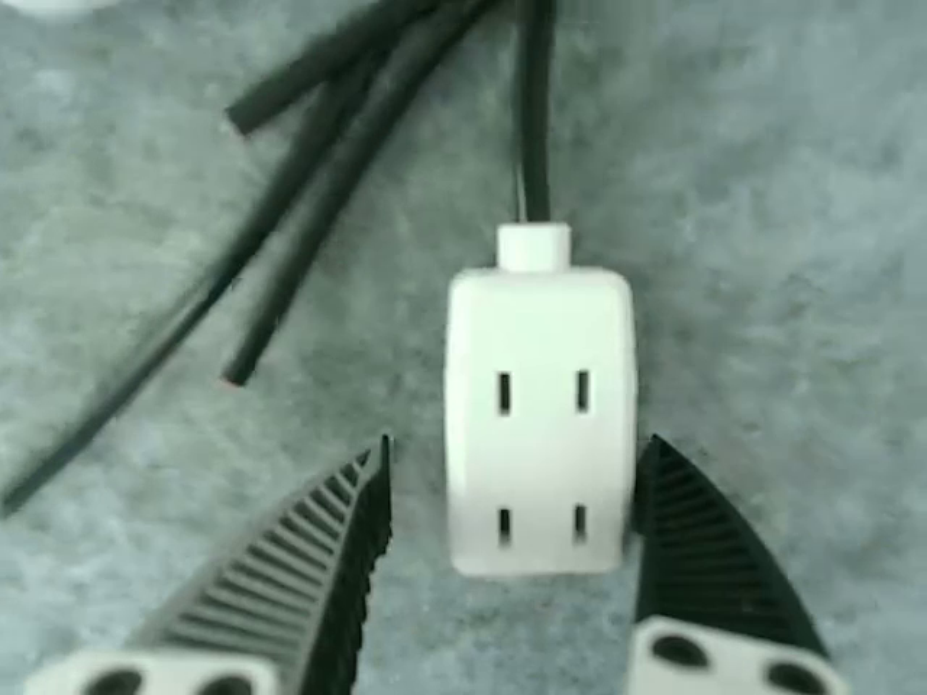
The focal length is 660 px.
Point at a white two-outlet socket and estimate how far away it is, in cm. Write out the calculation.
Pixel: (539, 368)
Endpoints: (540, 225), (540, 572)
Size in the image = 572 - 225 = 347 px
Actual size ≈ 5.8 cm
Depth = focal length · actual size / size in the image = 660 · 5.8 / 347 = 11.0 cm
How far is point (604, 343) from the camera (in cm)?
10.5
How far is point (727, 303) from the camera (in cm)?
12.6
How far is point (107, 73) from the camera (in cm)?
11.7
